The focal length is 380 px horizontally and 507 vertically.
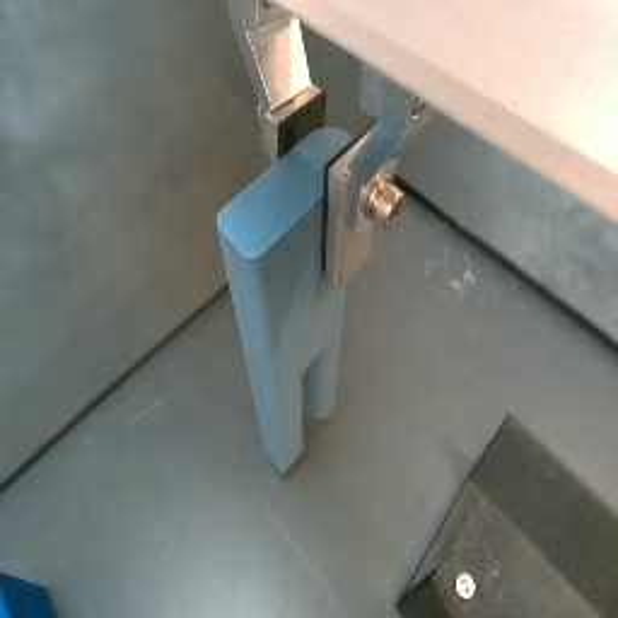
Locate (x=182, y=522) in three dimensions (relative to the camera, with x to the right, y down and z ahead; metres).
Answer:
(-0.076, 0.101, 0.237)

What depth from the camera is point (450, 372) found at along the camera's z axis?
28.6 centimetres

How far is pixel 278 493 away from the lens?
245mm

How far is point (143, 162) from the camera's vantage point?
27.6cm

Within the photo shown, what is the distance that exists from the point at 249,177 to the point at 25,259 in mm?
167

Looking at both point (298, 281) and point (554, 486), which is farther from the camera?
point (554, 486)

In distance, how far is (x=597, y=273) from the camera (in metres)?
0.29

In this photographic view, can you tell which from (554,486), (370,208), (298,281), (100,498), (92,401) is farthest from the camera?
(92,401)

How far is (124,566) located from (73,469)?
0.210 feet

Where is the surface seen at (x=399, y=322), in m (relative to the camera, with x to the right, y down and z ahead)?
(0.080, 0.008, 0.307)

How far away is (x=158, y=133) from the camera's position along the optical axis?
0.28m

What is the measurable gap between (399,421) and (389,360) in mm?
37

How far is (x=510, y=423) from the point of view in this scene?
0.23m

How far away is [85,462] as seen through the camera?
25.4 centimetres

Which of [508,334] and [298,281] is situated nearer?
[298,281]

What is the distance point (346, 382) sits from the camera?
28.2 centimetres

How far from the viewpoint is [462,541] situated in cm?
22.5

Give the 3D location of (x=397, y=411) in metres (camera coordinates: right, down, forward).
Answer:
(0.069, 0.056, 0.272)

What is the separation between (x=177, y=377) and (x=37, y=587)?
0.397 ft

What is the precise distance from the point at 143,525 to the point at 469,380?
0.785 ft

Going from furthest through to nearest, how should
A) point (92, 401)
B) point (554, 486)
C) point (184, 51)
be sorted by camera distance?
point (184, 51) > point (92, 401) > point (554, 486)

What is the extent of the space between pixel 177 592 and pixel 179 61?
0.907 feet

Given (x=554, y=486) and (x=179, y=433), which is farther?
(x=179, y=433)
